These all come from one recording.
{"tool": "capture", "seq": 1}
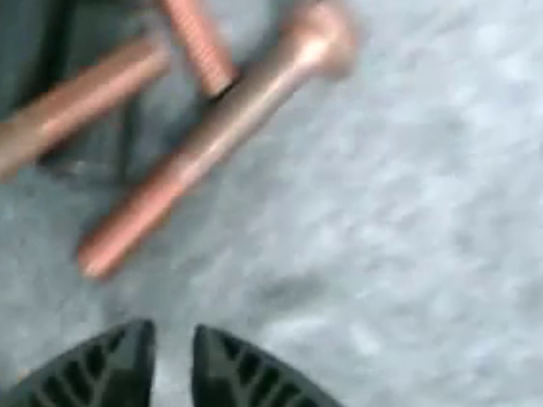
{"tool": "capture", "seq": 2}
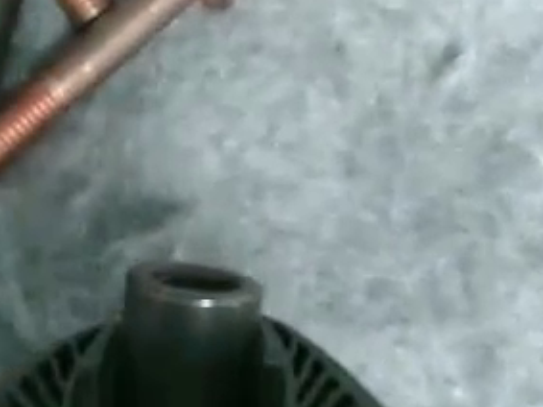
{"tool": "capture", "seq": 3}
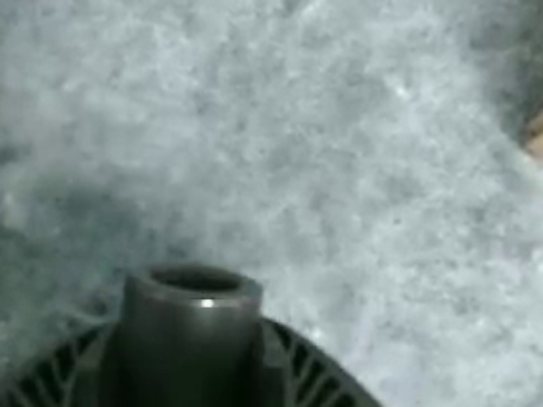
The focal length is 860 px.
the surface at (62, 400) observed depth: 106 mm.
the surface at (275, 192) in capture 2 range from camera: 167 mm.
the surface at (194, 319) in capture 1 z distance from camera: 175 mm.
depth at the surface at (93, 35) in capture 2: 166 mm.
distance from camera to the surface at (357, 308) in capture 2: 162 mm.
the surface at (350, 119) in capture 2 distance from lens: 174 mm.
